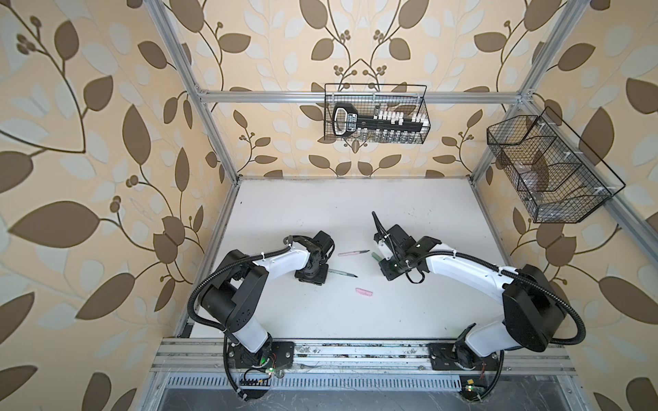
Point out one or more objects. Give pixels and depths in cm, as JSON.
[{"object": "pink pen cap", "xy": [358, 290], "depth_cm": 87.7}, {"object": "green pen", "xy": [341, 273], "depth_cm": 91.3}]
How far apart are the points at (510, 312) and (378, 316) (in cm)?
49.9
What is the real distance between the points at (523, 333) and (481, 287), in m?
0.093
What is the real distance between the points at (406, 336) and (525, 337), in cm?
40.4
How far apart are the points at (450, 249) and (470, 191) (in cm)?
70.8
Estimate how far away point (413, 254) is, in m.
0.619
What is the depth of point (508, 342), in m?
0.521
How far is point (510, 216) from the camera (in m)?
1.010
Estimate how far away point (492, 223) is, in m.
1.116
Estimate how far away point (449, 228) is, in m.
1.040
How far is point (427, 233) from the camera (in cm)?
101.6
